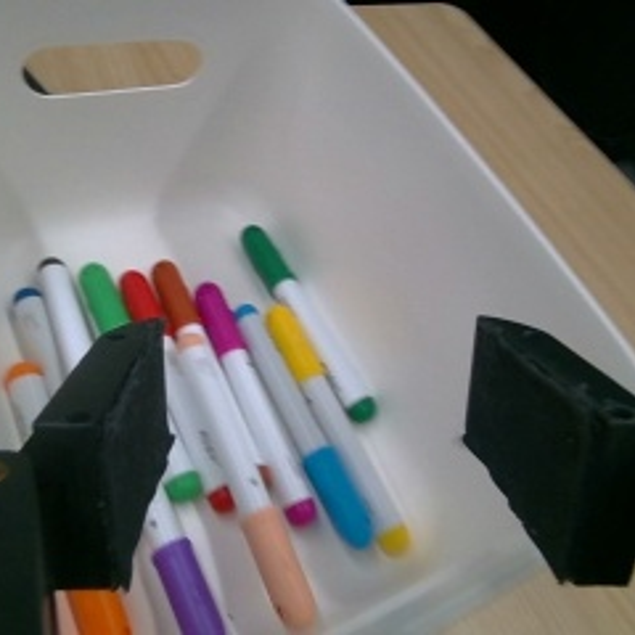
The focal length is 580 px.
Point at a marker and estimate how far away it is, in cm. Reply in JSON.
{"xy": [263, 255], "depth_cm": 32.4}
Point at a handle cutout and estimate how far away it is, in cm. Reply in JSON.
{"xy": [85, 70], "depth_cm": 41.5}
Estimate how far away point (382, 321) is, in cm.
28.5
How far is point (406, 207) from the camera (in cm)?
24.8
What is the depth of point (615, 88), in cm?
145.8
